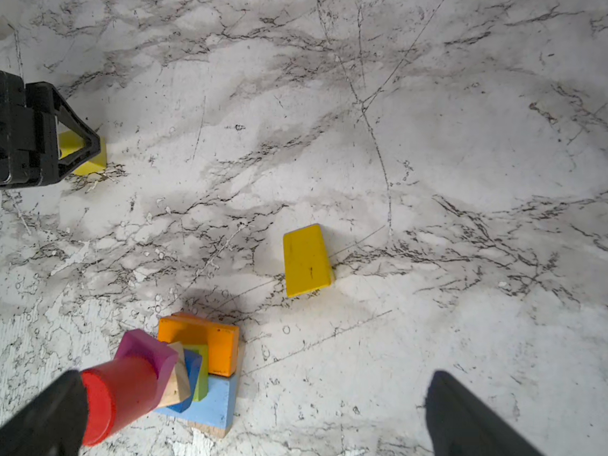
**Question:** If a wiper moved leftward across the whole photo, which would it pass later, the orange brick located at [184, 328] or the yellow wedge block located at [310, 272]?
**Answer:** the orange brick

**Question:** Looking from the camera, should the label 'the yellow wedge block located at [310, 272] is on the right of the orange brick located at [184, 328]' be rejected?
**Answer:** no

